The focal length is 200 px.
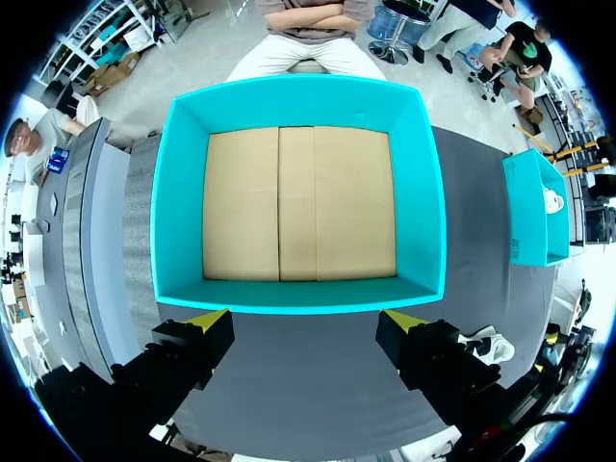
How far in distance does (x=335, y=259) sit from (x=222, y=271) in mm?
200

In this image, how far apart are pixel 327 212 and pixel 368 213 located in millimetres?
72

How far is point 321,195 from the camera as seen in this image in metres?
0.343

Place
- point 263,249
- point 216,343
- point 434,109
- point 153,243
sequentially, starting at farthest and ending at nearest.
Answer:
point 434,109, point 263,249, point 153,243, point 216,343

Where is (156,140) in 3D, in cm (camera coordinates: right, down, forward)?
(-36.0, -23.0, 34.9)

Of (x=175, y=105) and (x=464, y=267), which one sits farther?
(x=464, y=267)

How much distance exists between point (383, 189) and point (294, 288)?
232 mm

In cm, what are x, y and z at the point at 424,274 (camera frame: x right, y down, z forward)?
(16.5, 5.4, 24.6)

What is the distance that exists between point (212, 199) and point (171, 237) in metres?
0.118

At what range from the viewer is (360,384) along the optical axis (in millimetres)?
345

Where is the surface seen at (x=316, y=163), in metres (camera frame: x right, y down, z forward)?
(0.017, -0.128, 0.342)

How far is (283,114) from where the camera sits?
0.986 feet

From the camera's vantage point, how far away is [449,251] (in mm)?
349

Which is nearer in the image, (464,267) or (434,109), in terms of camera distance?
(464,267)

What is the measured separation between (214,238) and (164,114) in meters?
1.206

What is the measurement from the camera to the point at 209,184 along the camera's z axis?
1.118 feet

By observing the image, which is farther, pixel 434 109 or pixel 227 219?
pixel 434 109

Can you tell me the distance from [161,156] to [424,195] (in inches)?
14.43

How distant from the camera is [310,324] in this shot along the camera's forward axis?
345mm

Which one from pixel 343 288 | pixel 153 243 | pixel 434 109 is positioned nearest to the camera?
pixel 153 243

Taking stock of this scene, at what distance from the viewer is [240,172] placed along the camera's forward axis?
340 mm

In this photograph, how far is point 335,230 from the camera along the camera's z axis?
343mm

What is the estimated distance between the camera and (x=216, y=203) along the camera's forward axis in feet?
1.116
